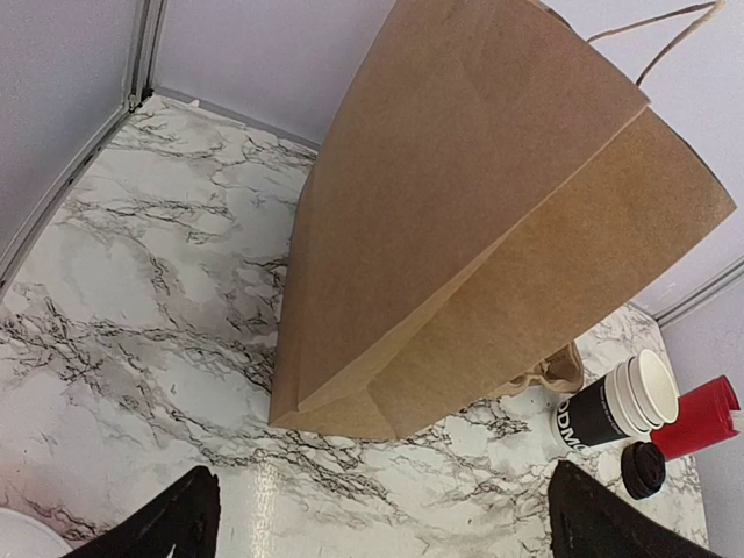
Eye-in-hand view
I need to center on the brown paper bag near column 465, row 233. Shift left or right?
In this image, the brown paper bag near column 465, row 233 sits on the gripper's right.

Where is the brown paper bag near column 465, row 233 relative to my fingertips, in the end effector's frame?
In the end effector's own frame, reaching the brown paper bag near column 465, row 233 takes a move of 1.1 in right, 1.9 in up and 2.6 in forward.

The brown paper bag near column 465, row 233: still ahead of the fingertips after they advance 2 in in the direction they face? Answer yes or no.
yes

